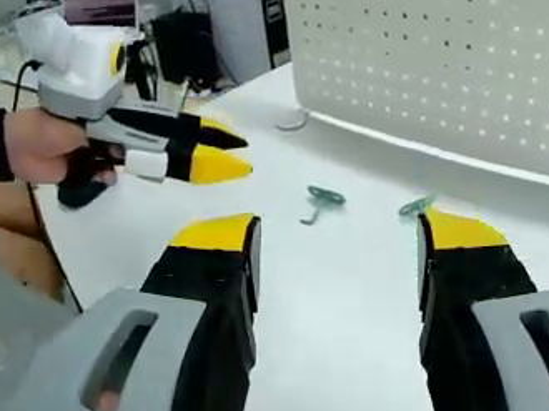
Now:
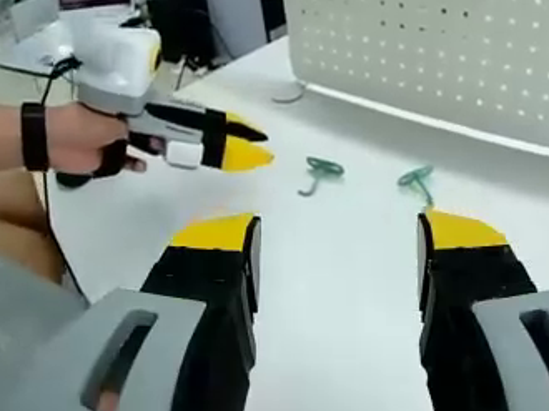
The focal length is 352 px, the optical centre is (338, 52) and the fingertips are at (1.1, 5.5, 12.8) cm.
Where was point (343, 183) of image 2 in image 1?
[345, 213]
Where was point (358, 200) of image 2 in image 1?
[360, 229]
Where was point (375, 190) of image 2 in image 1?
[377, 220]
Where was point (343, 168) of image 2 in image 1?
[345, 198]
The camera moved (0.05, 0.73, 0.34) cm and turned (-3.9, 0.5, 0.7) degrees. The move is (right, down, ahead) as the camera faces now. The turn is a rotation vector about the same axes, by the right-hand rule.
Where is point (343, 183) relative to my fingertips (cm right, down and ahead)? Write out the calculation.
In image 1: (345, 213)
Lens distortion: too large to triangulate
Depth ~ 35.5 cm
Right of the camera ~ 0.6 cm
Down from the camera ~ 14.0 cm
Offset = (right, down, depth) - fingertips = (0.6, 14.0, 35.5) - (1.1, 5.5, 12.8) = (-0.5, 8.5, 22.7) cm
Would the fingertips close on that exact spot? no
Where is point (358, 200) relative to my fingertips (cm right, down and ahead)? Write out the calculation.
In image 1: (360, 229)
Lens distortion: too large to triangulate
Depth ~ 33.1 cm
Right of the camera ~ 2.1 cm
Down from the camera ~ 14.9 cm
Offset = (right, down, depth) - fingertips = (2.1, 14.9, 33.1) - (1.1, 5.5, 12.8) = (1.0, 9.4, 20.3) cm
Would the fingertips close on that exact spot? no
